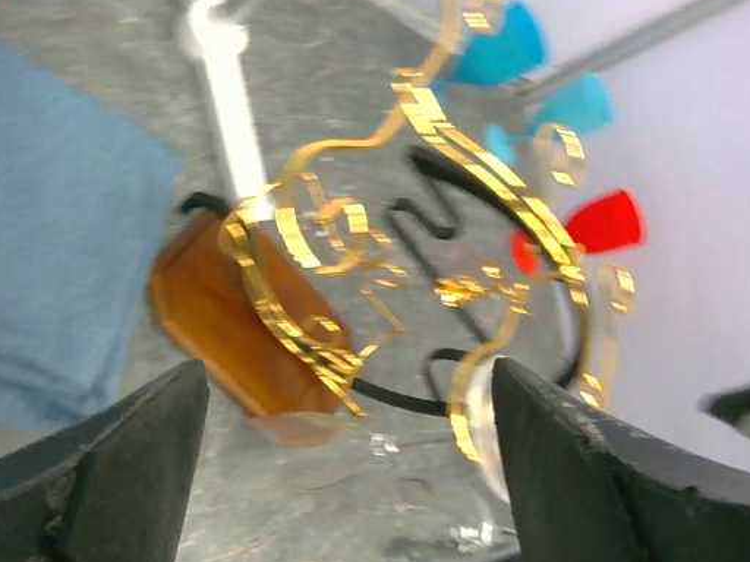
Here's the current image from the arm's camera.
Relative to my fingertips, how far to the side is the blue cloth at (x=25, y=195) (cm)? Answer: For the blue cloth at (x=25, y=195): 21.9 centimeters left.
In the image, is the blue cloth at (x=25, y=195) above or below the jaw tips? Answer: In the image, the blue cloth at (x=25, y=195) is above the jaw tips.
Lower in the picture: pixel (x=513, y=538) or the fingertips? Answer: In the picture, pixel (x=513, y=538) appears lower than the fingertips.
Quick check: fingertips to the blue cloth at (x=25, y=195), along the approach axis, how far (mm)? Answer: I'd say 215 millimeters.
